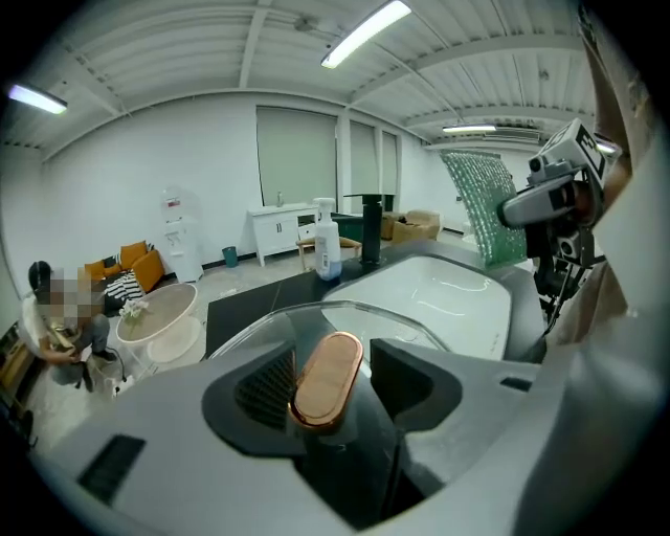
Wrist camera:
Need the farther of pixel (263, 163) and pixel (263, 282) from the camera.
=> Comparing pixel (263, 163) with pixel (263, 282), the object at greater depth is pixel (263, 163).
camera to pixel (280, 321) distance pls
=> The estimated depth of pixel (280, 321) from the camera is 0.22 metres.
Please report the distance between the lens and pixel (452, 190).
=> Pixel (452, 190) has a depth from the camera of 3.68 metres.
